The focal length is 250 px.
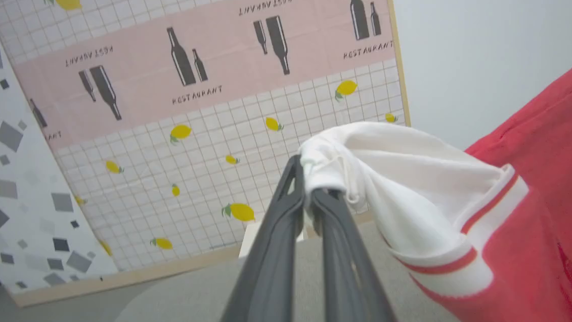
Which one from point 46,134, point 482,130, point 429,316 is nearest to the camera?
point 429,316

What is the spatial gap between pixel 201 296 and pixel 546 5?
1581mm

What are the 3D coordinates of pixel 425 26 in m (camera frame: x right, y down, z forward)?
(0.557, -0.537, 0.921)

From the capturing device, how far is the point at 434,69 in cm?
97.4

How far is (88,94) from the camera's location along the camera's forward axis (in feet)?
2.646

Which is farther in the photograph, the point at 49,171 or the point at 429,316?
the point at 49,171

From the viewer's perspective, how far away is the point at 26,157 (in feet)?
2.846

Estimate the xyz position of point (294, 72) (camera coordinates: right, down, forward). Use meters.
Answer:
(0.027, -0.297, 0.805)

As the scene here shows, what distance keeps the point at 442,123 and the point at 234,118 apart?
2.929ft

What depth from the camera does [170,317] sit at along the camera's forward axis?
0.382 metres

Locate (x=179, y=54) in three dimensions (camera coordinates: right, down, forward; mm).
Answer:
(-341, -339, 777)

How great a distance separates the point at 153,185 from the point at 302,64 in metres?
0.686

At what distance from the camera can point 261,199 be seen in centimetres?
95.2

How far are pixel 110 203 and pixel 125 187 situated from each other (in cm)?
9.5

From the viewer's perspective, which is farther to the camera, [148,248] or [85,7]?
[148,248]

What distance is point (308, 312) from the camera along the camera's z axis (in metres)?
0.313

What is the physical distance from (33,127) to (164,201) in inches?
19.67

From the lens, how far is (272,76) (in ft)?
2.650

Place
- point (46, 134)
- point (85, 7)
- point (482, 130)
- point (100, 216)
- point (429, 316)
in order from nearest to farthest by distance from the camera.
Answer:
point (429, 316) → point (85, 7) → point (46, 134) → point (100, 216) → point (482, 130)

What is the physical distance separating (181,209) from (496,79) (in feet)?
4.642

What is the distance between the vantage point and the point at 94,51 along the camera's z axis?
764mm

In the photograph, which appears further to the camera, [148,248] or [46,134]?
[148,248]

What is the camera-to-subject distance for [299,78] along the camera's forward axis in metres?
0.813
